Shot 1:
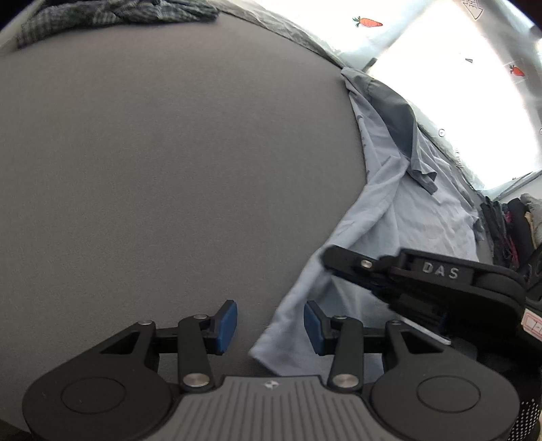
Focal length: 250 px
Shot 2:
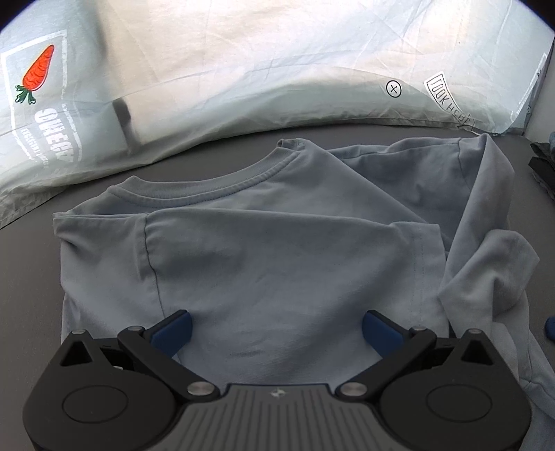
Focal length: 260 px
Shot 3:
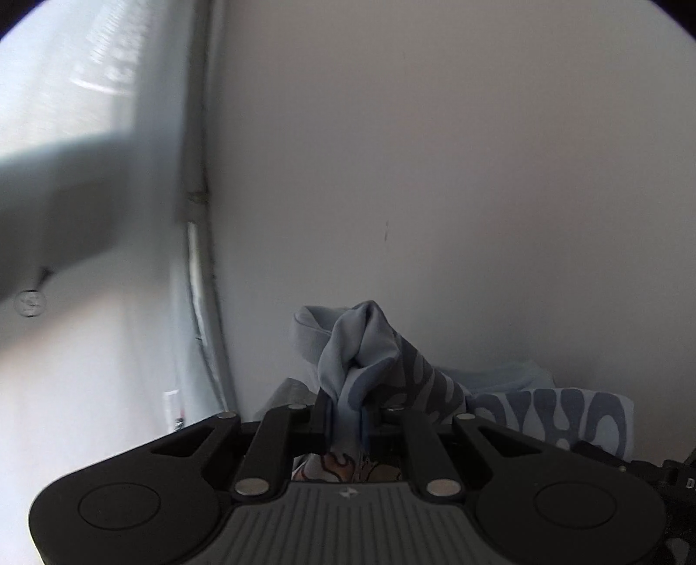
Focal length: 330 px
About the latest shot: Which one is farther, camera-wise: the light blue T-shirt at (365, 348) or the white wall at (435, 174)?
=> The white wall.
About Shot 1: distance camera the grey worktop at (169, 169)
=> About 21.3cm.
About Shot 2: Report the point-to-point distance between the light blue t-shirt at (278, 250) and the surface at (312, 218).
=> About 3.1cm.
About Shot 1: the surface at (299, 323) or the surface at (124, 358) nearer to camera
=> The surface at (124, 358).
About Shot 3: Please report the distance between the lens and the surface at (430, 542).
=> About 4.5cm.
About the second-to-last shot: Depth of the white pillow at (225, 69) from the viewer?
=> About 22.0cm.
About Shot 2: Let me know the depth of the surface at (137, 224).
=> About 17.5cm.
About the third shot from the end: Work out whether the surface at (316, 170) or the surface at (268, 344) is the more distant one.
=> The surface at (316, 170).
